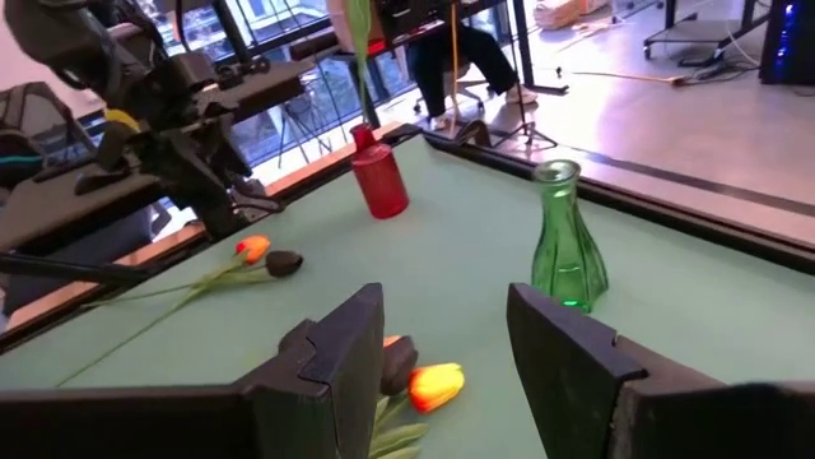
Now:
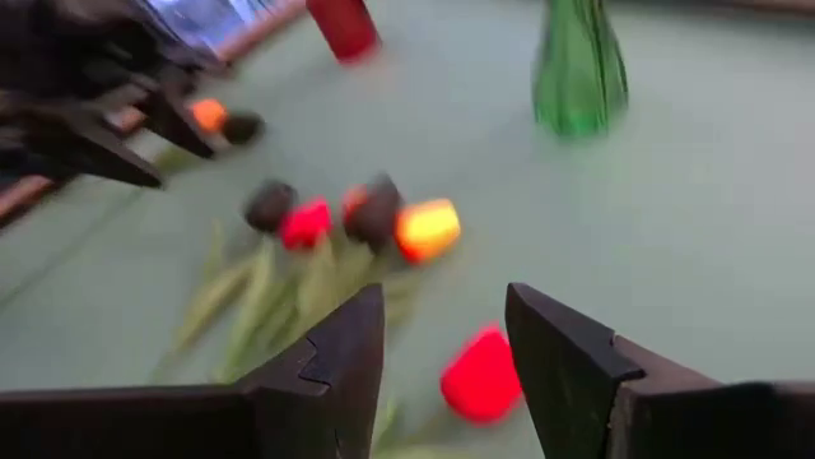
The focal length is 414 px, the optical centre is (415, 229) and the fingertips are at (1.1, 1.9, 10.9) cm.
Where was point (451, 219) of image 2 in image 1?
[458, 377]
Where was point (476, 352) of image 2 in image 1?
out of view
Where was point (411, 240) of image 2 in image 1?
[423, 393]
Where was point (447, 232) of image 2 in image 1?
[454, 385]
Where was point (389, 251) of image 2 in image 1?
[402, 402]
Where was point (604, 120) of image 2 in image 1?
[587, 301]
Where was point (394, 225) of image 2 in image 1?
[409, 378]
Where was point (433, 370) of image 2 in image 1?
out of view
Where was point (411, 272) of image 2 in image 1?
[421, 421]
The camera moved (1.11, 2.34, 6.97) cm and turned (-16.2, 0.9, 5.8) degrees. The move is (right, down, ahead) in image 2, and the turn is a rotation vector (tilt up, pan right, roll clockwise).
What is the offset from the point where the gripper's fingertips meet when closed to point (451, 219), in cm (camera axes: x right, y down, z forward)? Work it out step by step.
Match in image 1: (458, 377)
Lens distortion: small
With the camera's turn undone = (458, 377) rotated by (16.2, -0.9, -5.8) degrees = (457, 250)
Parallax in y = 250 - 219 = 31 px
Pixels from centre = 250 - 229 = 21 px
Depth = (focal length * move down - pixels from centre * move ahead) / parallax = (414 * 2.34 - 21 * 6.97) / 31 = (968.76 - 146.37) / 31 = 822.39 / 31 = 26.5 cm
Right of the camera = (x - centre x) * depth / focal length = (451 - 415) * 26.5 / 414 = 2.3 cm
Down from the camera = (y - centre y) * depth / focal length = (219 - 229) * 26.5 / 414 = -0.6 cm
Offset = (right, down, depth) - fingertips = (2.3, -0.6, 26.5) - (1.1, 1.9, 10.9) = (1.2, -2.5, 15.6) cm
Between the fingers? no
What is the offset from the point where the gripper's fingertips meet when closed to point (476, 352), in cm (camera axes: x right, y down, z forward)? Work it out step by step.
Match in image 1: out of view, so can't triangulate
Depth by eye ≈ 20.2 cm
Right of the camera = (x - centre x) * depth / focal length = (476 - 415) * 20.2 / 414 = 3.0 cm
Down from the camera = (y - centre y) * depth / focal length = (352 - 229) * 20.2 / 414 = 6.0 cm
Offset = (right, down, depth) - fingertips = (3.0, 6.0, 20.2) - (1.1, 1.9, 10.9) = (1.9, 4.1, 9.3) cm
Between the fingers? no
